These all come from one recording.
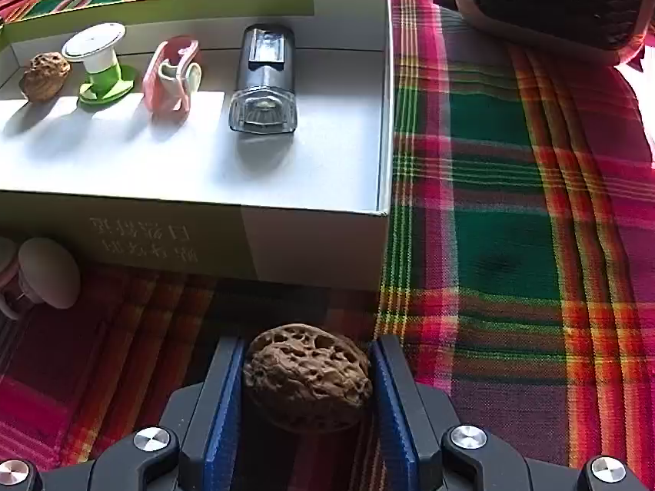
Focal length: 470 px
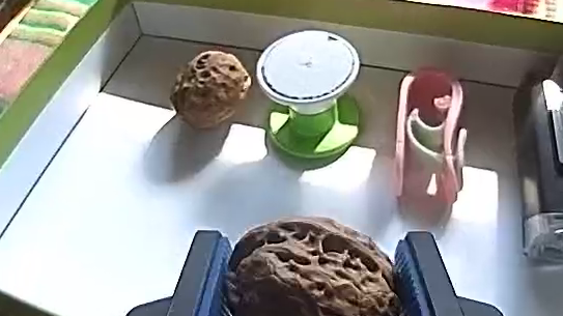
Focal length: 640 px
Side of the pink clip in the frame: right.
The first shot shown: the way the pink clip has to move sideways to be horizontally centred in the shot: right.
